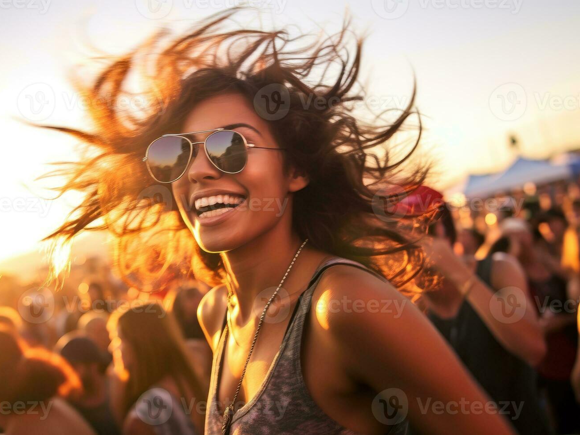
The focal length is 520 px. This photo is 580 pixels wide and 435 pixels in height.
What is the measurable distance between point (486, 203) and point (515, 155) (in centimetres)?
1498

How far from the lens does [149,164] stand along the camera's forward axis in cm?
209

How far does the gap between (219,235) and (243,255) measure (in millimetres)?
157

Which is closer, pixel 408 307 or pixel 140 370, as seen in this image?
pixel 408 307

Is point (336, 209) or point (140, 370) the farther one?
point (140, 370)

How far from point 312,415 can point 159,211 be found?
1400mm

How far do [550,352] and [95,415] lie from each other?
3.33 metres

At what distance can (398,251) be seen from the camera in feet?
7.14

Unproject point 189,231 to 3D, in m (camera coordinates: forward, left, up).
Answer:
(2.70, 0.52, -0.07)

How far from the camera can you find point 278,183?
6.69ft

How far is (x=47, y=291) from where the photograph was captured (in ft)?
21.6

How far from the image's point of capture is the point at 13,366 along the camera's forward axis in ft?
10.3

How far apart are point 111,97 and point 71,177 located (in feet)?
1.43

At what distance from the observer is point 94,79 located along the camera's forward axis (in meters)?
2.45

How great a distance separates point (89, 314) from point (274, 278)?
13.9 feet

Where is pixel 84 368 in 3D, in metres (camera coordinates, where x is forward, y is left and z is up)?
(3.74, 1.47, -1.08)

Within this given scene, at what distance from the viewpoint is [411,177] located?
2407mm

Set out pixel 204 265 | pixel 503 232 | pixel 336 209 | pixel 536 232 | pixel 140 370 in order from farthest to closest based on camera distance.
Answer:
1. pixel 536 232
2. pixel 503 232
3. pixel 140 370
4. pixel 204 265
5. pixel 336 209

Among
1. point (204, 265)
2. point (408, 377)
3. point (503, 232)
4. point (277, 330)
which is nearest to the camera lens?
point (408, 377)

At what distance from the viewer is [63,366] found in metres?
3.34

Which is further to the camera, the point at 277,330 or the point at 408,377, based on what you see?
the point at 277,330

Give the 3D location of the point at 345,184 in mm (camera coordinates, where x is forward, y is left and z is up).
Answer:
(2186, -234, 139)

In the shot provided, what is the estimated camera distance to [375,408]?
62.1 inches
